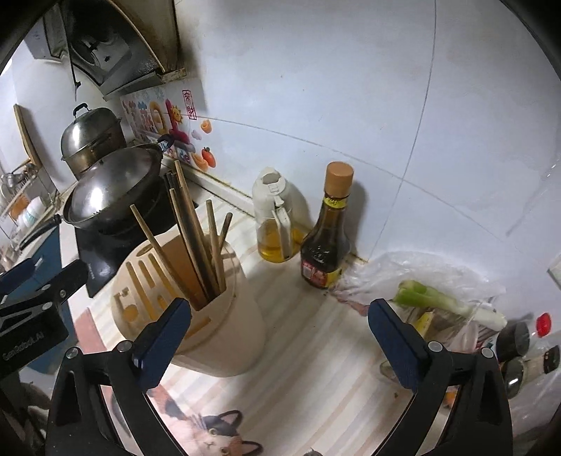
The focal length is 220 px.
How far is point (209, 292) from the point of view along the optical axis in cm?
21.0

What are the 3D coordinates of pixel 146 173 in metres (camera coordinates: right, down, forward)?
(-0.331, -0.160, 0.447)

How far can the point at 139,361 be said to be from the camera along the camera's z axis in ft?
0.192

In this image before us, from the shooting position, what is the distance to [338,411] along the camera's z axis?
0.822 feet

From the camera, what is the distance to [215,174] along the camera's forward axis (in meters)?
0.538

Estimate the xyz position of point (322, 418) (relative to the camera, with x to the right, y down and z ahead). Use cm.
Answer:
(6.6, 28.2, 24.5)

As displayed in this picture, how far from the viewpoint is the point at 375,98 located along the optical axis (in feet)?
0.597

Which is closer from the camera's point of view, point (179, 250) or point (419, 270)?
point (179, 250)

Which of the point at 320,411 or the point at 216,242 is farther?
the point at 320,411

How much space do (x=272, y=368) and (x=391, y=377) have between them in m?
0.203

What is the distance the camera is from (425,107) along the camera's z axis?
150 millimetres

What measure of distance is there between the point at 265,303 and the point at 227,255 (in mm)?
203

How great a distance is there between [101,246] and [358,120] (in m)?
0.686

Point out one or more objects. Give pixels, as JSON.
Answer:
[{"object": "dark glass sauce bottle", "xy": [328, 232]}, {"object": "clear oil dispenser", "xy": [277, 225]}]

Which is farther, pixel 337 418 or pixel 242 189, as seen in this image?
pixel 242 189

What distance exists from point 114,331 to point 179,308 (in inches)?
16.24

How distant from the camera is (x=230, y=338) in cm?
18.9

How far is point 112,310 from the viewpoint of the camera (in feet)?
0.524
